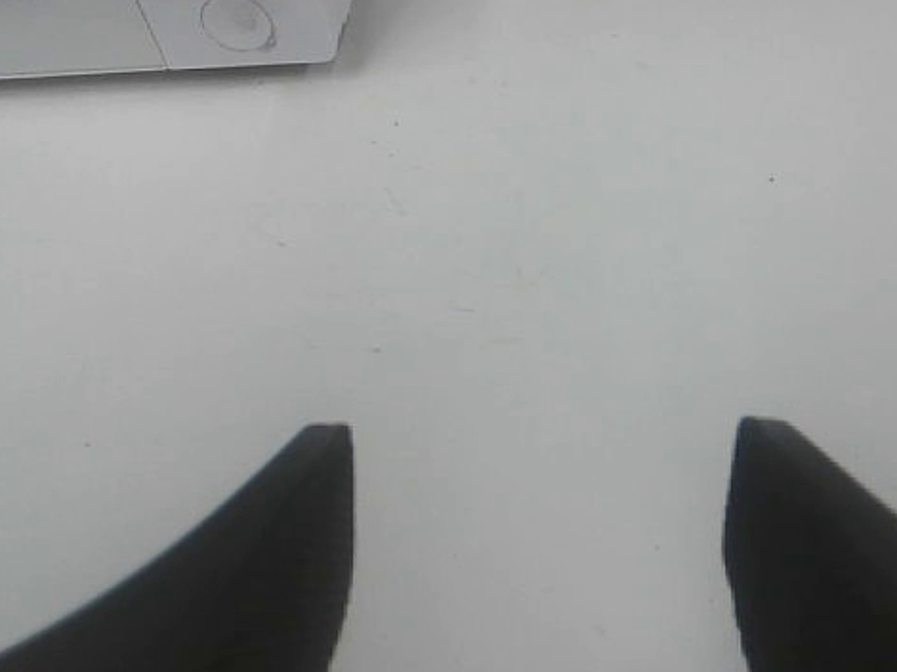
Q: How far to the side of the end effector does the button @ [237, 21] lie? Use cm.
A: 14.9cm to the left
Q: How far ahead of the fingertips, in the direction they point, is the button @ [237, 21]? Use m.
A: 0.410m
